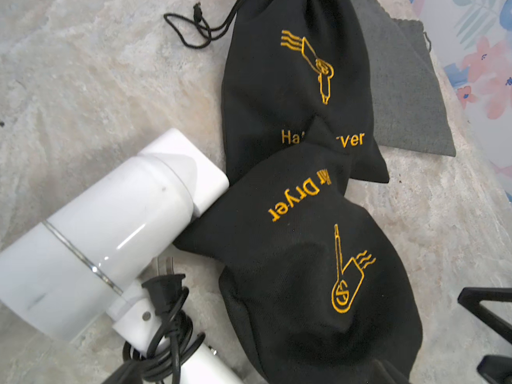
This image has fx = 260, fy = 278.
Across and up/down, how far is the white hair dryer at column 98, row 235 from where the TCP is pointing? Report lengths in cm. Positive means right and up.
-9.7, 0.9
With 3.3 centimetres more along my pointing direction, would I still be short of the white hair dryer at column 98, row 235?
yes
